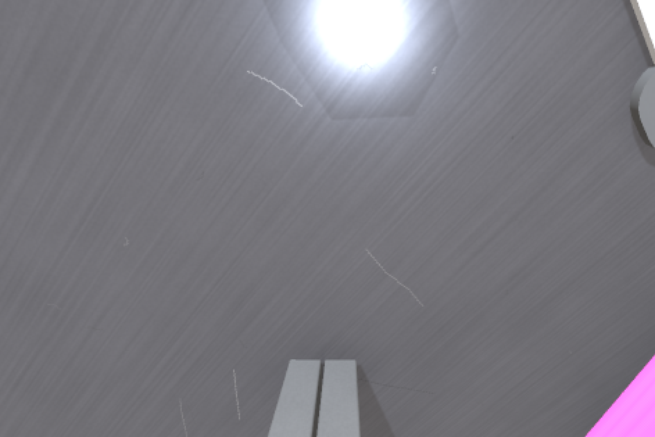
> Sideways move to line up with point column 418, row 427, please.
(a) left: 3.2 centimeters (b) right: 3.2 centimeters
b
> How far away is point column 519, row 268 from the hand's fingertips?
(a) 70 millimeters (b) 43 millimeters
a
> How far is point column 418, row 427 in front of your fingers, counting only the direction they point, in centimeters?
0.6 centimeters
